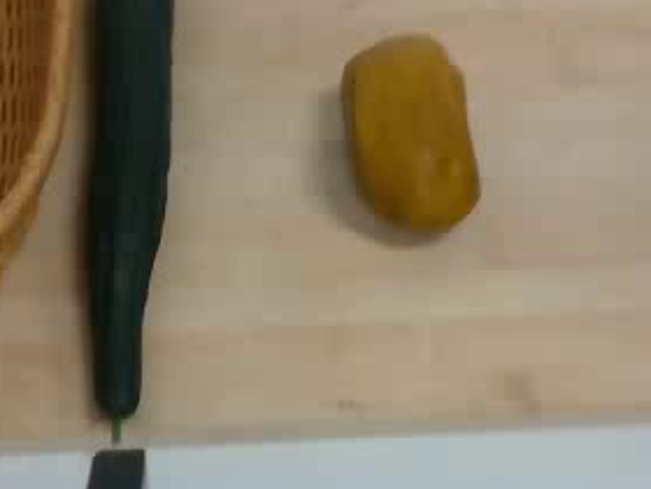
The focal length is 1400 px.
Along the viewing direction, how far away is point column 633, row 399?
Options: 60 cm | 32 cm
60 cm
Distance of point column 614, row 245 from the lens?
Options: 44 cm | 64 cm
64 cm
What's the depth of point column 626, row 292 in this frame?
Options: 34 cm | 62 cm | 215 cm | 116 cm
62 cm
